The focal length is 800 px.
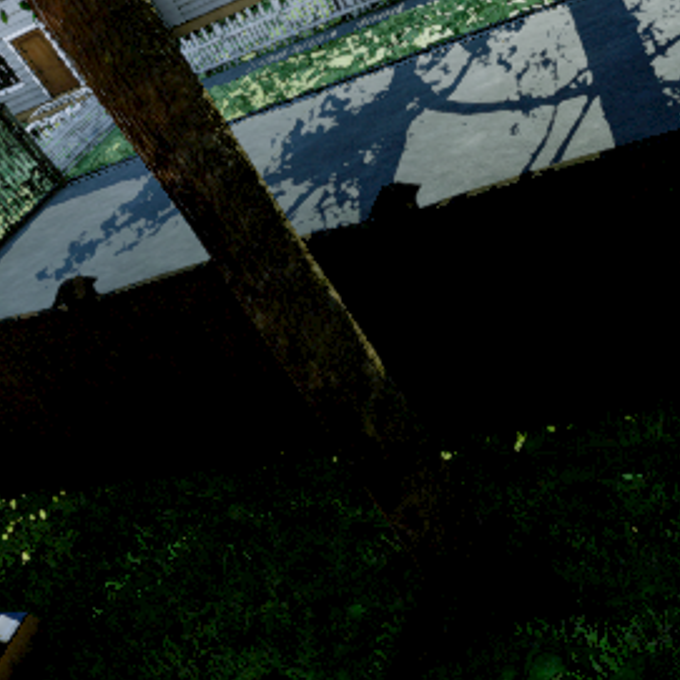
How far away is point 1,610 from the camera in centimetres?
892

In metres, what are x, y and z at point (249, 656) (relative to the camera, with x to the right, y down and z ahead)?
(-0.69, 2.61, 6.62)

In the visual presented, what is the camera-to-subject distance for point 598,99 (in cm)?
1181

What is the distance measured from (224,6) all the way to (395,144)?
58.3 feet

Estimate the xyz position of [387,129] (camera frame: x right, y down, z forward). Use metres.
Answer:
(1.00, -3.82, 14.96)

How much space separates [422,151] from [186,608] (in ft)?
28.3

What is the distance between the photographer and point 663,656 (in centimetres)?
483

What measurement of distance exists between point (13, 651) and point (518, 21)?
46.4 ft

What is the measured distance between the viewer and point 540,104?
1264 centimetres

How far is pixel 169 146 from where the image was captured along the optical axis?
396cm

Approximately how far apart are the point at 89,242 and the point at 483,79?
29.6ft

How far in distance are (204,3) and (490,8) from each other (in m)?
15.3

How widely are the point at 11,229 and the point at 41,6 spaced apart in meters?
19.0

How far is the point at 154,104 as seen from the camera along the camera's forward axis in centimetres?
385

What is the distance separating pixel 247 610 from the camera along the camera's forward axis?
7008 millimetres

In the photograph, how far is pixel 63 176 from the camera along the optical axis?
76.1ft

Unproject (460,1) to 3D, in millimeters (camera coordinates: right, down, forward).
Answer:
(2920, -7725, 18688)

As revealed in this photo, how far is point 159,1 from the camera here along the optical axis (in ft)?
98.6
